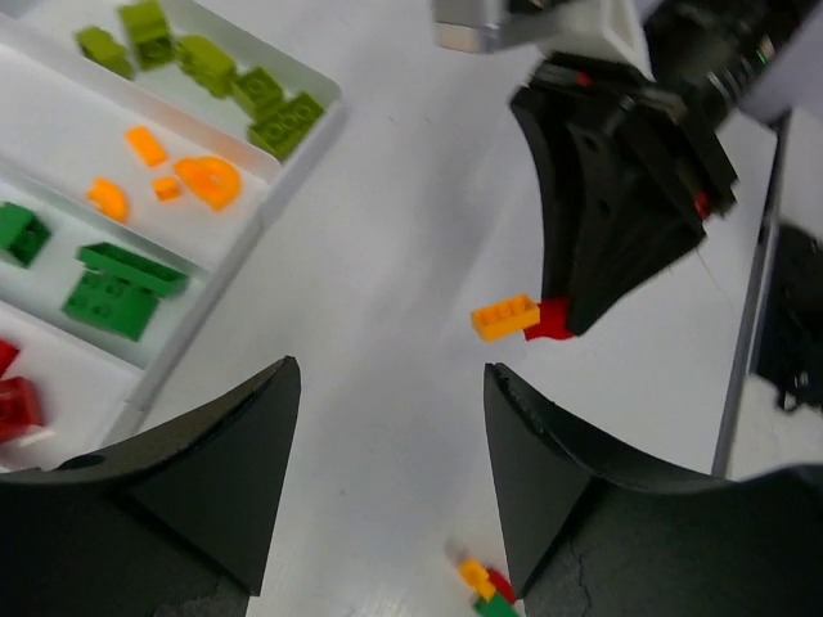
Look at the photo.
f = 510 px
Compared with panning left, does panning the camera right carry less or more chance of the white tray at 70,109 blocking the middle of the view? -> Less
If the robot grabbed at the view's centre and missed the thin dark green lego at 23,234, which way should the next attempt move, right or left? -> Left
